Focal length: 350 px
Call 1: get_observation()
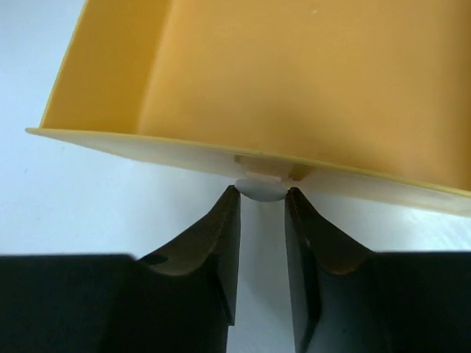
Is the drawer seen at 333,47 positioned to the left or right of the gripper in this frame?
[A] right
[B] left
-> [A]
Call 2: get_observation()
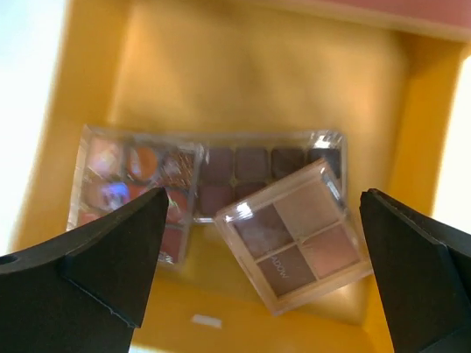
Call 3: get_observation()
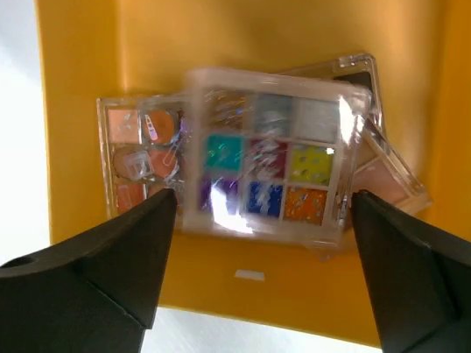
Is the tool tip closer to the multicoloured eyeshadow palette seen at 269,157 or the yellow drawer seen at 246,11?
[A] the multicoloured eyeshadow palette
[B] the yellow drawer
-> [A]
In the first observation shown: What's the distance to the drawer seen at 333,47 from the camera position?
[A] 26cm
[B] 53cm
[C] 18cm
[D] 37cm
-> [C]
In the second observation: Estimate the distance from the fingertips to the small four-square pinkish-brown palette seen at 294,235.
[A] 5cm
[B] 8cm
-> [A]
